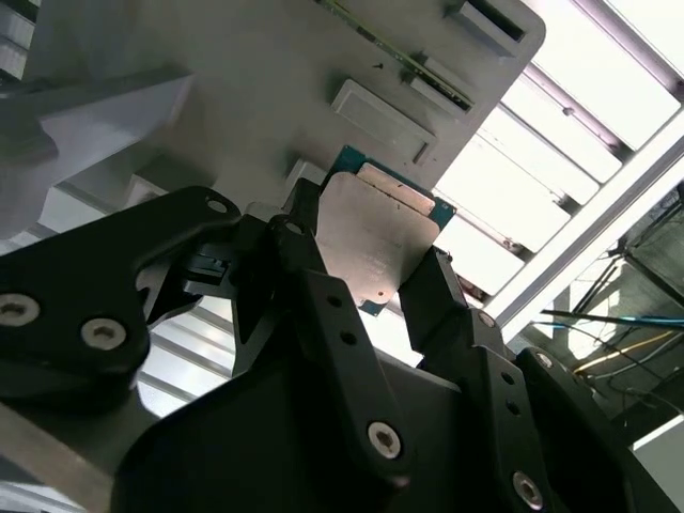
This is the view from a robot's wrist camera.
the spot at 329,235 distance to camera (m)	0.15
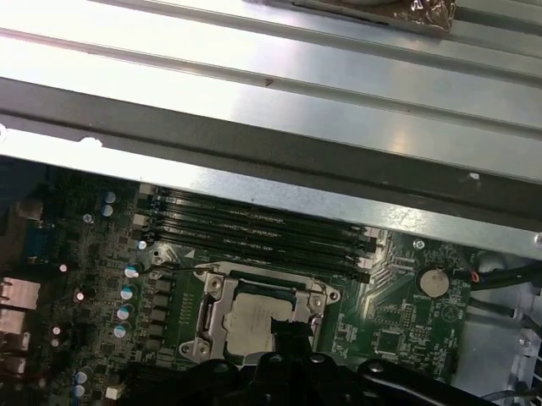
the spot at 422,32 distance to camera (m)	0.25
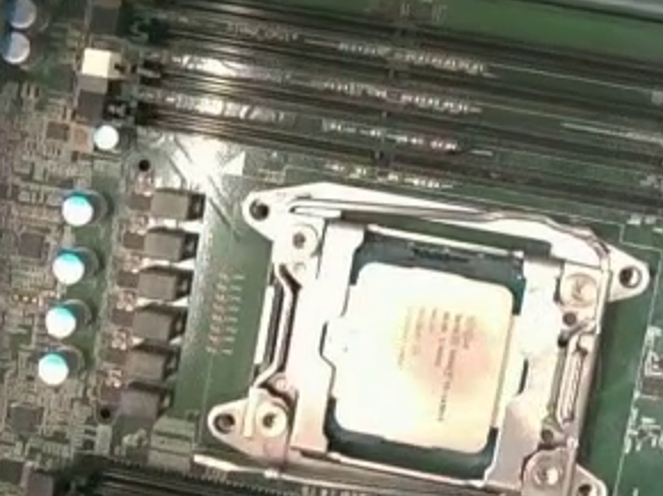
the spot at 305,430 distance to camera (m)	0.23
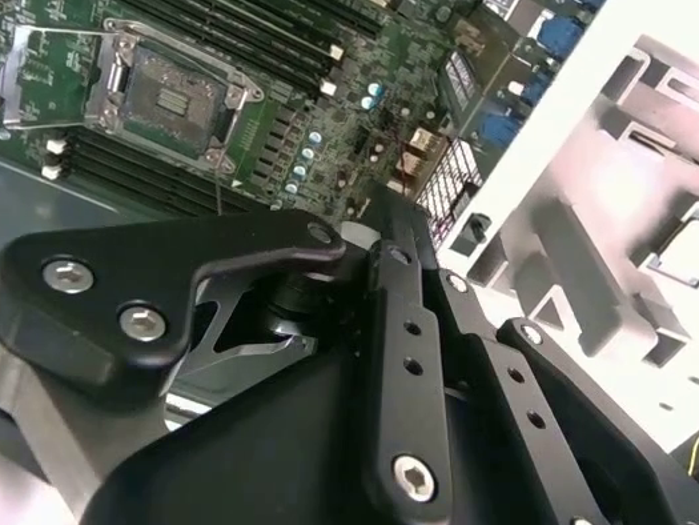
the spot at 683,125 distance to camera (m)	0.34
